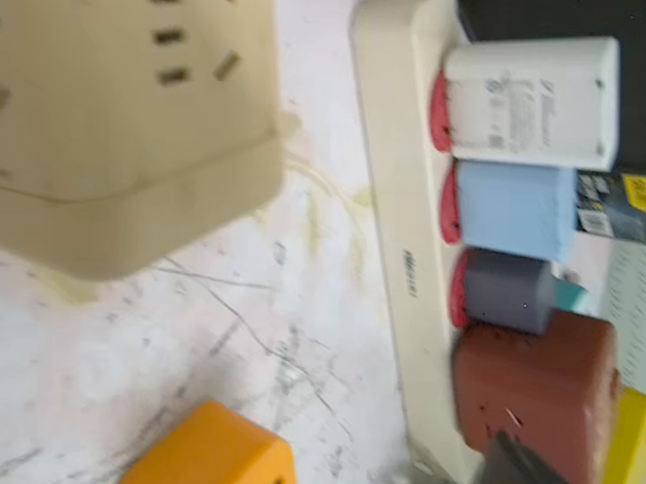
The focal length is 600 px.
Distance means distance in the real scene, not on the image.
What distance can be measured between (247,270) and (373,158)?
3.52 inches

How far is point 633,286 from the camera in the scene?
943mm

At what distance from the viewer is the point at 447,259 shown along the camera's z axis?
11.92 inches

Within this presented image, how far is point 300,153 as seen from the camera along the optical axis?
0.24m

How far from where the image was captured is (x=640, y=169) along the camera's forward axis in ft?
1.36

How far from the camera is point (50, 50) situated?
8.4 cm

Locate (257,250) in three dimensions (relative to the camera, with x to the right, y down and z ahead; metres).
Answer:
(-0.026, 0.002, 0.228)

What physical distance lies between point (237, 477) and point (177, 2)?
0.14 meters

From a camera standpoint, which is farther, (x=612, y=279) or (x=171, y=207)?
(x=612, y=279)

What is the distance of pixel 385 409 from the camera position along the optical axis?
343 millimetres

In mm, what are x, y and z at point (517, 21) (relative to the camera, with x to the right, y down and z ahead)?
(98, -109, 324)

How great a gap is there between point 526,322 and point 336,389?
0.09m

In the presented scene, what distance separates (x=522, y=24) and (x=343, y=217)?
0.463 ft

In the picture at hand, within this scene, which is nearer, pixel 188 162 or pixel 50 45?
pixel 50 45

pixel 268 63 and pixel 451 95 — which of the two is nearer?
pixel 268 63

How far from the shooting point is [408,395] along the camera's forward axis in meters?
0.35

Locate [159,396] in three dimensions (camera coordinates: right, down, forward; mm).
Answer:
(-54, 45, 195)

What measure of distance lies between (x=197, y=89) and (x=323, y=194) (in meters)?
0.16

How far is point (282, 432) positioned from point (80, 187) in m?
0.19

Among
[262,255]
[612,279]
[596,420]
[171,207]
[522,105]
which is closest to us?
[171,207]

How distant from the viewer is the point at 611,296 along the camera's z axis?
0.95 metres

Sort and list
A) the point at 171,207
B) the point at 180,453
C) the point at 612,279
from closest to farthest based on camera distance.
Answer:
the point at 171,207, the point at 180,453, the point at 612,279

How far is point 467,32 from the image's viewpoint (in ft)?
1.13
